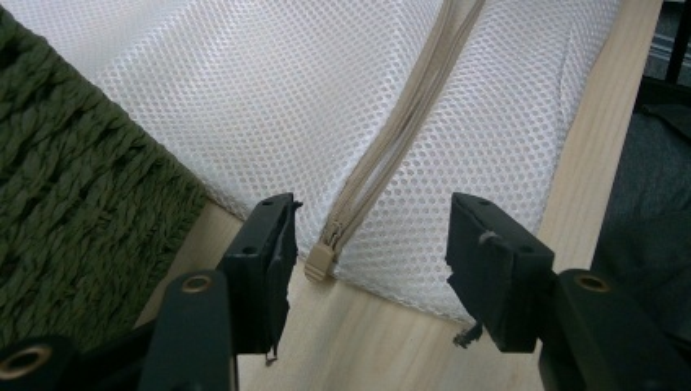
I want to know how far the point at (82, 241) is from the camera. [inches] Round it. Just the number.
5

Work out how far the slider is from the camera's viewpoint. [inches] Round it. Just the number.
6

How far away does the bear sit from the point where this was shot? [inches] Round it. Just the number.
Bear not found

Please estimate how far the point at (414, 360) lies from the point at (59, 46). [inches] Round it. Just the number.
11

